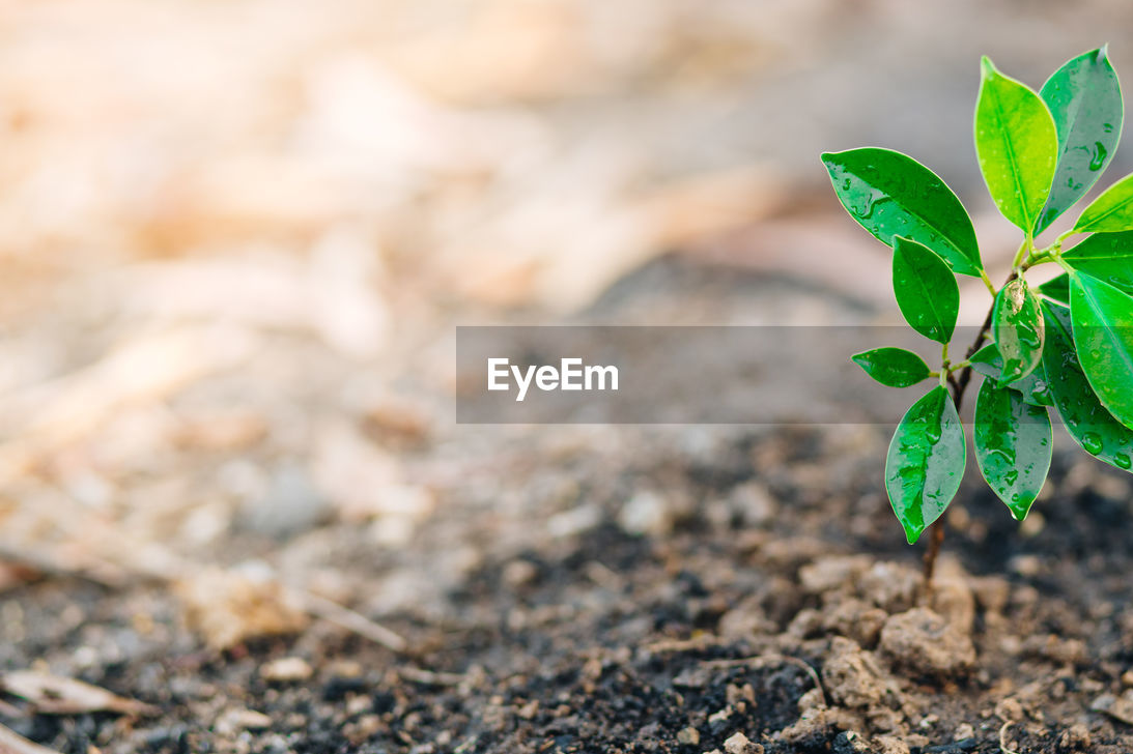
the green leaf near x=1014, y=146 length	0.036 m
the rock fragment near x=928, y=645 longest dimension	0.025 m
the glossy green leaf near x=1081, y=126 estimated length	0.039 m
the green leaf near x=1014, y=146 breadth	0.016 m
